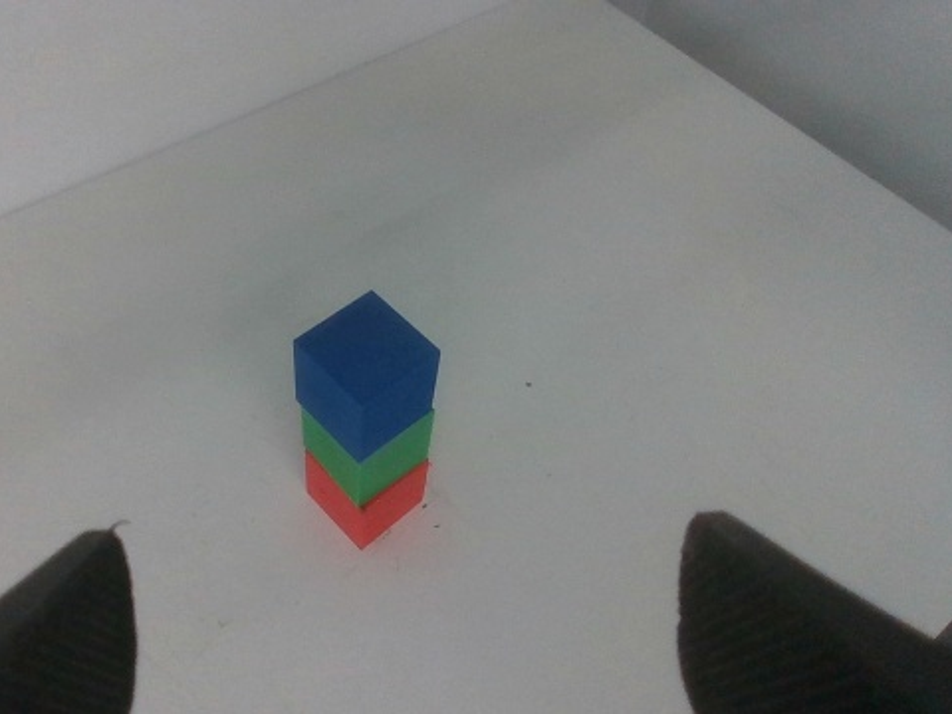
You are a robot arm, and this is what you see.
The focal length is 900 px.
width of the blue cube (centimeters)	6.6
the blue cube camera distance (centimeters)	42.2
